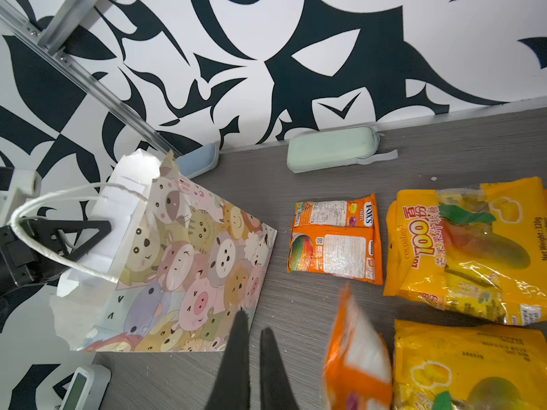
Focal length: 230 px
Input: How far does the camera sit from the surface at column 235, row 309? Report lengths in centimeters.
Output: 36.8 centimeters.
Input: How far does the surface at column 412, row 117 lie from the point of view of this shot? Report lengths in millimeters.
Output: 458 millimeters.
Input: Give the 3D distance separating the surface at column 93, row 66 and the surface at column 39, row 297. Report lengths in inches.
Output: 21.7 inches.
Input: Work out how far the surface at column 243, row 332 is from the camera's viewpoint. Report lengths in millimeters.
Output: 79 millimeters.
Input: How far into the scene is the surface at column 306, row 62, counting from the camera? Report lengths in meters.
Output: 0.424 meters.
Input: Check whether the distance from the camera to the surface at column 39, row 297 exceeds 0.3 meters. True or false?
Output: True.
